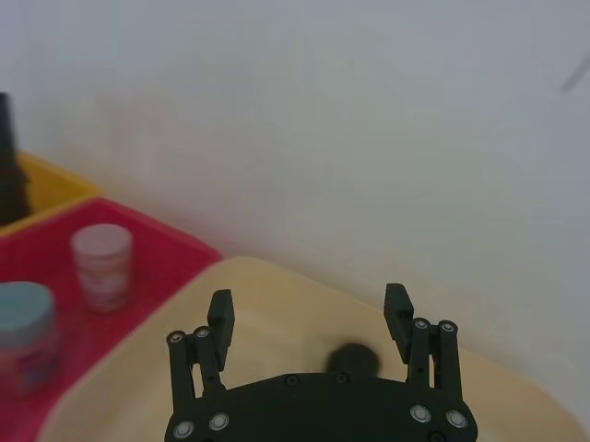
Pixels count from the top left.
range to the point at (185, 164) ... 0.431 metres.
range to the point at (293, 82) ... 0.331 metres.
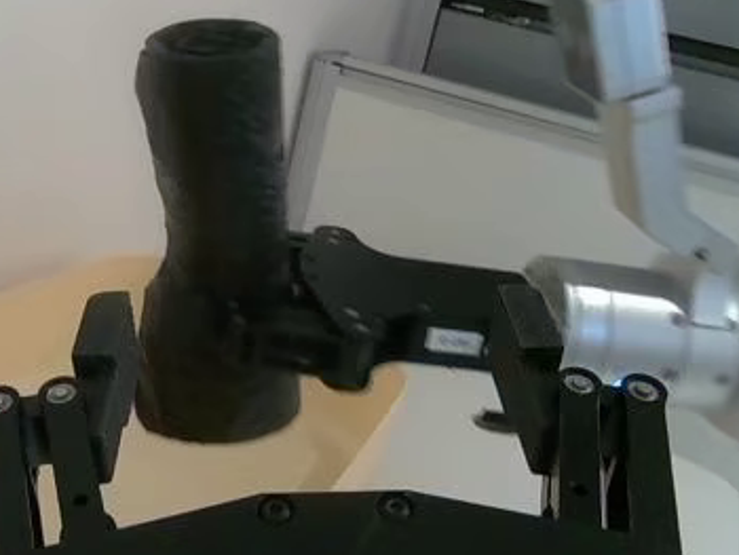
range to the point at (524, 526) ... 0.122 metres.
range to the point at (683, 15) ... 1.027 metres.
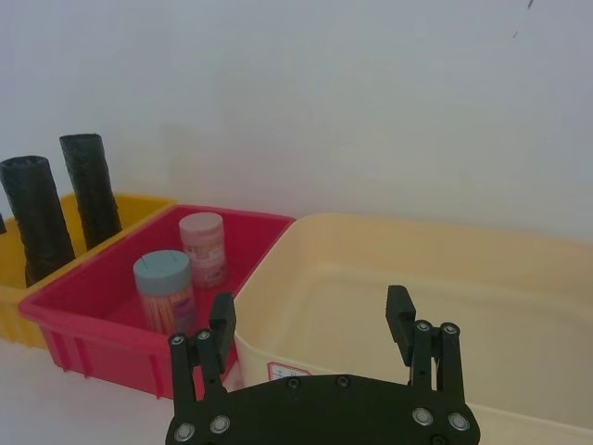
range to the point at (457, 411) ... 0.103 metres.
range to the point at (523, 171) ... 0.400 metres.
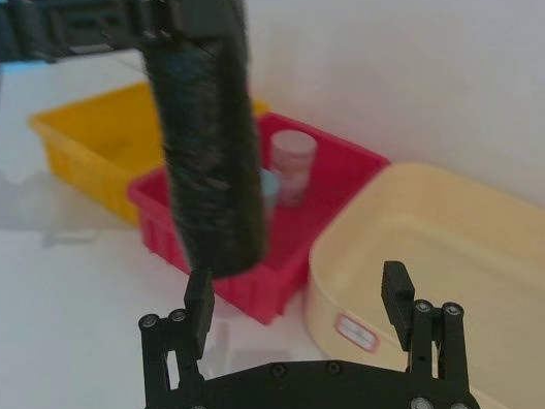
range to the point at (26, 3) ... 0.143 metres.
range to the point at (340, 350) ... 0.315 metres.
